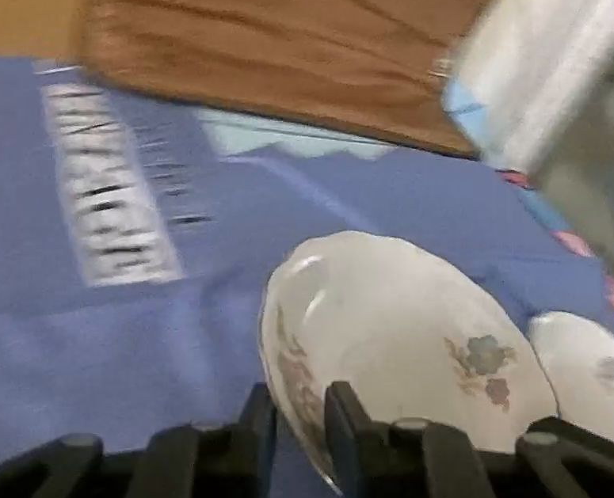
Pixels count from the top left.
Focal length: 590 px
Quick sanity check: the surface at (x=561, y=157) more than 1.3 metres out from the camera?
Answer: no
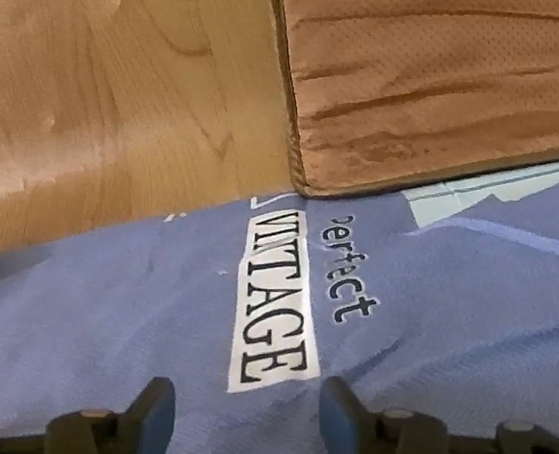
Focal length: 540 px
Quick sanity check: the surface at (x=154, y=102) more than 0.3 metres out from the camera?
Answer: yes
